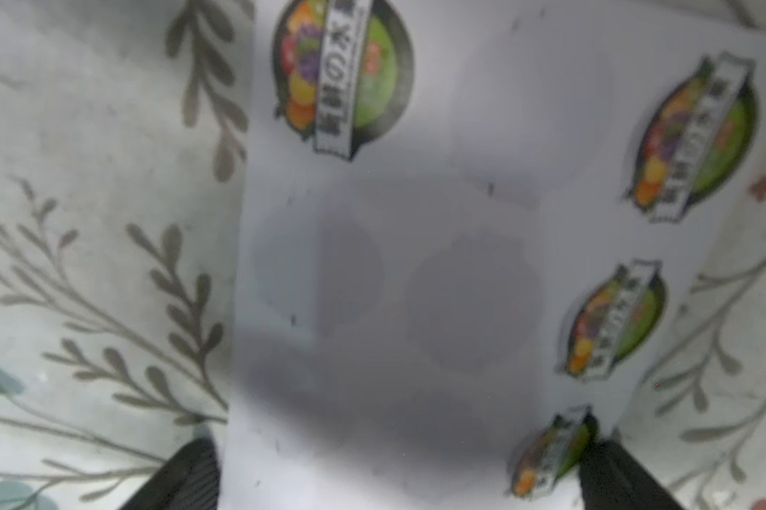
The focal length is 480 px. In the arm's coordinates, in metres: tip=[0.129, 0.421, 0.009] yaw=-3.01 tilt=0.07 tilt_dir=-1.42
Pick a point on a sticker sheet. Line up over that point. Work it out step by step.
Sticker sheet: at (407, 457)
Where the gripper would land: (410, 469)
Error right in the image ≈ -0.001 m
Error up in the image ≈ 0.009 m
Image right, in the arm's axes = (cos(yaw), sin(yaw)) = (cos(-3.01), sin(-3.01)) = (-0.991, -0.131)
Image up, in the arm's axes = (-sin(yaw), cos(yaw)) = (0.131, -0.991)
Move = error right × image right + error up × image up = -0.001 × (-0.991, -0.131) + 0.009 × (0.131, -0.991) = (0.002, -0.009) m
New position = tip + move = (0.129, 0.421) + (0.002, -0.009) = (0.131, 0.412) m
Distance to move = √(0.002² + (-0.009)²) = 0.009 m
Already lined up (within 0.02 m)? 0.009 < 0.02, so yes
